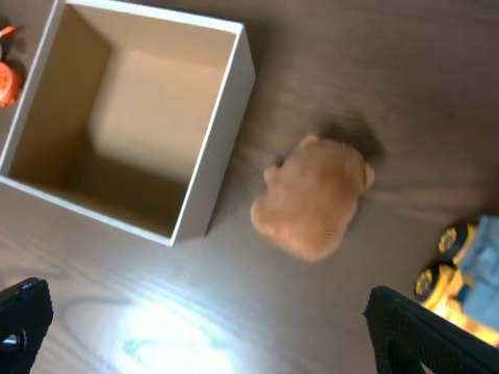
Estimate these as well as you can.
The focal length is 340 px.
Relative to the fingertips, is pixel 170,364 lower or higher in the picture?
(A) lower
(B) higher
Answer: (A) lower
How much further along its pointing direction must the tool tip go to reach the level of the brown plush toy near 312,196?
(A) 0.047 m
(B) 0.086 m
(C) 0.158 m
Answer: (C) 0.158 m
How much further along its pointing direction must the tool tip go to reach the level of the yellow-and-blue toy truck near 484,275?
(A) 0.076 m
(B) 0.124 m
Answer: (B) 0.124 m
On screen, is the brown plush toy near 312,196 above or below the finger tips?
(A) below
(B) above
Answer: (B) above
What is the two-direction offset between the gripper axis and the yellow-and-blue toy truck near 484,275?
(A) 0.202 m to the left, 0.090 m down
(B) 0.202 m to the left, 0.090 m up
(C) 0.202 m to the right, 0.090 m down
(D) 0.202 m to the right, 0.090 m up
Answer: (C) 0.202 m to the right, 0.090 m down
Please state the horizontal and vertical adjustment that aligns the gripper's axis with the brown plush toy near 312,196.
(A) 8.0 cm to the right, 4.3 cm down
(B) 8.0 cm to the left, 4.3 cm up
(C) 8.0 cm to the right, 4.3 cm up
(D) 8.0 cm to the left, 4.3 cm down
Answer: (A) 8.0 cm to the right, 4.3 cm down
